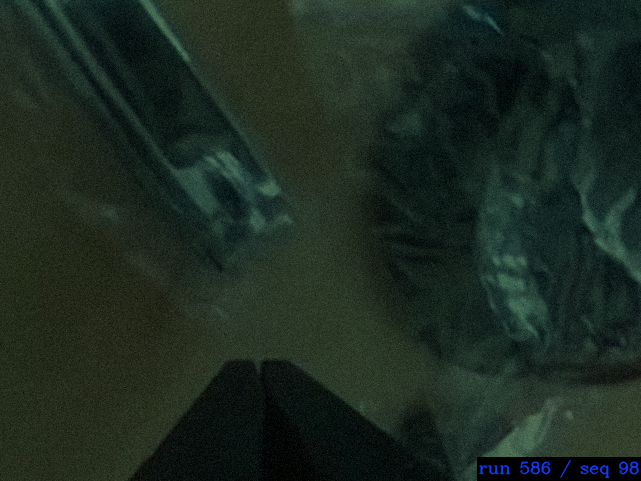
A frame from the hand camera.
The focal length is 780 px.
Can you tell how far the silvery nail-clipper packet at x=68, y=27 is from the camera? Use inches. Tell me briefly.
The depth is 3.9 inches.
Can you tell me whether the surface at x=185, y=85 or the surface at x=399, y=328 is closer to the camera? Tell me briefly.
Going with the surface at x=185, y=85.
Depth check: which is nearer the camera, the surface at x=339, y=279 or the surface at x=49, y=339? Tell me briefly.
the surface at x=49, y=339
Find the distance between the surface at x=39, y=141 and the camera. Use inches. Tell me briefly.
4.1 inches or so.
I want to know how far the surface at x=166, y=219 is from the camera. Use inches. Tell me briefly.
Around 4.5 inches.
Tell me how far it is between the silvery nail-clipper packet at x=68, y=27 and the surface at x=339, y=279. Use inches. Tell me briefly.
It comes to 2.4 inches.
